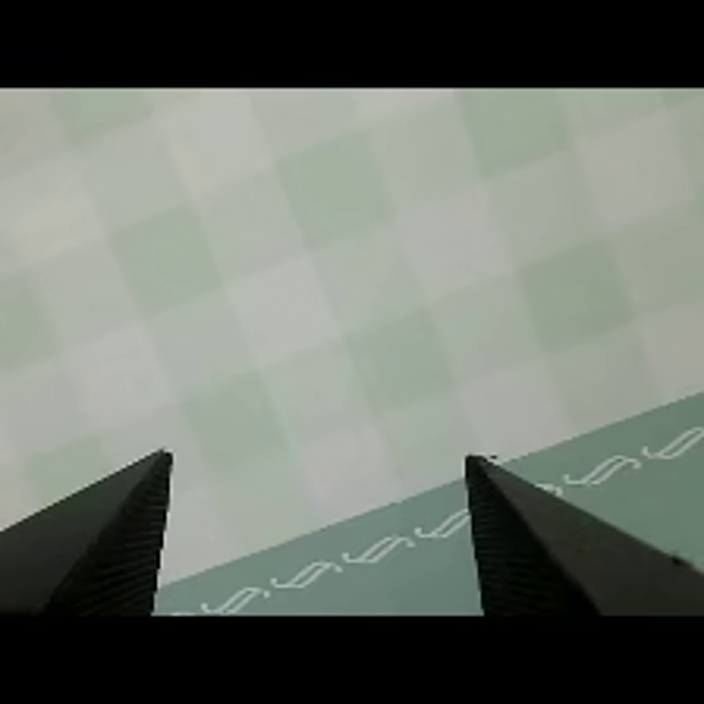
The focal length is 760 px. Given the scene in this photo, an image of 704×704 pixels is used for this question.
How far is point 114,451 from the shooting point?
0.34 m

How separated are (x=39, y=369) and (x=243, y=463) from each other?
0.10 m

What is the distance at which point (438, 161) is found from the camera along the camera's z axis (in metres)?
0.32

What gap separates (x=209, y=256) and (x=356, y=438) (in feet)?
0.34

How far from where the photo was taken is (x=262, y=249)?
1.072ft

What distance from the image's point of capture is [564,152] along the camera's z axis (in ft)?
1.03

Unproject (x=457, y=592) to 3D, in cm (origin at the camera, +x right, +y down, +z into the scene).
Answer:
(5.9, 10.4, 34.4)

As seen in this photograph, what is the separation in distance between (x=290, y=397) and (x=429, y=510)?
0.08 metres

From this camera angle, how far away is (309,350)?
33.2 centimetres

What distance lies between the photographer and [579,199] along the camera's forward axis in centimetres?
31.6

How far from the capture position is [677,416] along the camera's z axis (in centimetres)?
32.7

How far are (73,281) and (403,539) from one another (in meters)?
0.19

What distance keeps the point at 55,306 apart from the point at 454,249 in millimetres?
177

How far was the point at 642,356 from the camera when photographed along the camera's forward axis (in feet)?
1.06

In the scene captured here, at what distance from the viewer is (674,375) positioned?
0.33 m

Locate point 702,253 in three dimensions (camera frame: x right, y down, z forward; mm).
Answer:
(157, -47, 316)

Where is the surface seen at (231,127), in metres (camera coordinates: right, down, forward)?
(-0.041, -0.101, 0.320)

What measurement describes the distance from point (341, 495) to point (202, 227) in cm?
13.3
